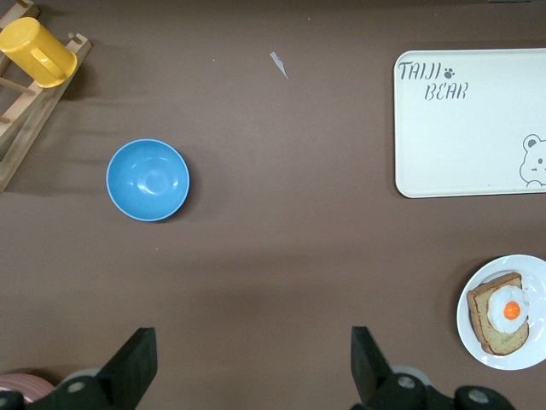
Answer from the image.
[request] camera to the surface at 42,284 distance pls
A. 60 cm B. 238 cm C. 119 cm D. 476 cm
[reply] A
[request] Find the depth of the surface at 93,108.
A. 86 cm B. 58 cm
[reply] B
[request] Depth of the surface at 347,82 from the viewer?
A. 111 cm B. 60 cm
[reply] B
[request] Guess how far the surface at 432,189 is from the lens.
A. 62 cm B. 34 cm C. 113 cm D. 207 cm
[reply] A
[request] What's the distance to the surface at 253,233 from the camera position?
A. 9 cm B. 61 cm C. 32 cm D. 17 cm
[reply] B
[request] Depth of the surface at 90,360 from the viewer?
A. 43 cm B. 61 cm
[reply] B
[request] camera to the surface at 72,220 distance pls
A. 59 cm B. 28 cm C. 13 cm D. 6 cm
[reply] A
